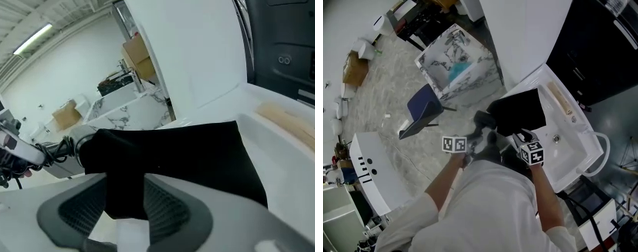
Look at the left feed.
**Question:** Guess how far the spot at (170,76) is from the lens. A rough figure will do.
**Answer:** approx. 43cm

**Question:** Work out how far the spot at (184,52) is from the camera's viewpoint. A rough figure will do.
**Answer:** approx. 28cm

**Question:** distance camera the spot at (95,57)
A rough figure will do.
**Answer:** approx. 284cm

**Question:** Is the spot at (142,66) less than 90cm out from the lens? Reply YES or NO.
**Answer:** NO

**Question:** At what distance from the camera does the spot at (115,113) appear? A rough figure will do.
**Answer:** approx. 55cm

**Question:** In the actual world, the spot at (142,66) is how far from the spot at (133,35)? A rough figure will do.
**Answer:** approx. 93cm

